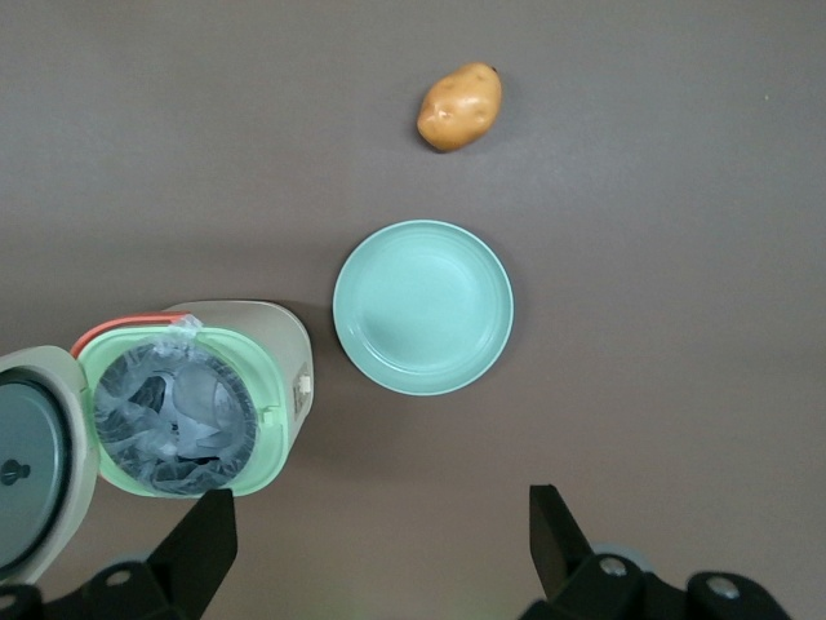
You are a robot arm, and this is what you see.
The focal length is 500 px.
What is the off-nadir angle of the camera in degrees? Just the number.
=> 13
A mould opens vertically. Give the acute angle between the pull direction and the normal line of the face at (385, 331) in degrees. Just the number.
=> 2
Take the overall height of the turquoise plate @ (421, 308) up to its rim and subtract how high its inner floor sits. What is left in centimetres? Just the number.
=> 1.7
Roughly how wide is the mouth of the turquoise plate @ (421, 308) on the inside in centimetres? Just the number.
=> 18.6
